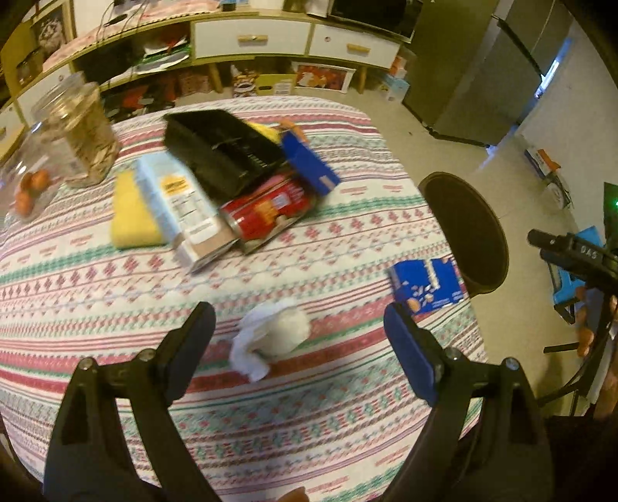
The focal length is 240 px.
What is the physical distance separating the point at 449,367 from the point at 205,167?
0.21 metres

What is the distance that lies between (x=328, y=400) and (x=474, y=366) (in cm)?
14.8

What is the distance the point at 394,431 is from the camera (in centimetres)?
15.9

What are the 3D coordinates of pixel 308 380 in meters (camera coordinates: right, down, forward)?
(0.008, 0.116, 0.177)

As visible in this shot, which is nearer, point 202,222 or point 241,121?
point 202,222

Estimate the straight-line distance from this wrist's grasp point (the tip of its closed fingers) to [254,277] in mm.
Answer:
93

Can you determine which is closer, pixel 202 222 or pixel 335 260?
pixel 202 222

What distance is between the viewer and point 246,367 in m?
0.16

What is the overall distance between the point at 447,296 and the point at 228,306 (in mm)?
218

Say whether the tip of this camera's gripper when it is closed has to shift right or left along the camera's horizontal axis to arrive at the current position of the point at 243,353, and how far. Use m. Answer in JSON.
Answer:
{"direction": "left", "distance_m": 0.041}

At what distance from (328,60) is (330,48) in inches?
3.35

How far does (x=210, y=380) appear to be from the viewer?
0.538ft

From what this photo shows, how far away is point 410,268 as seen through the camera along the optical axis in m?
0.22

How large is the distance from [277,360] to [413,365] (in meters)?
0.13

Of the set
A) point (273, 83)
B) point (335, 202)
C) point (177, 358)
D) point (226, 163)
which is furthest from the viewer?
point (273, 83)

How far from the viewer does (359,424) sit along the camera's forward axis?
0.529 feet

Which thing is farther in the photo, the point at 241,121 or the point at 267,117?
the point at 267,117

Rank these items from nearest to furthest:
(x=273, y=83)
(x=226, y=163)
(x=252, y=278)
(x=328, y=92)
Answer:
(x=226, y=163), (x=252, y=278), (x=273, y=83), (x=328, y=92)

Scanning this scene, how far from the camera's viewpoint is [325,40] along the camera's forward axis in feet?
2.32

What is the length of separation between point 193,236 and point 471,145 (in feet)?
5.37

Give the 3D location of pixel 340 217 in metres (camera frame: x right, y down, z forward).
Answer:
(0.045, -0.029, 0.260)

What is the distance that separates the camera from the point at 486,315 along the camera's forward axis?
2.017 ft

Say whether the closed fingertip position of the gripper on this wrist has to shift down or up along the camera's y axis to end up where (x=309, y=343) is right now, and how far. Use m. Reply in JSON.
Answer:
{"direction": "down", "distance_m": 0.051}

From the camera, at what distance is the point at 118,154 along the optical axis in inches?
9.73

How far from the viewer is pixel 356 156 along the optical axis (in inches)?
12.29

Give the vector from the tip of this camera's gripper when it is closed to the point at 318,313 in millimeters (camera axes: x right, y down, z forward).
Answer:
(17, 28, 77)

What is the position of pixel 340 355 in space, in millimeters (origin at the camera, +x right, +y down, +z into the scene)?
(36, 99, 192)
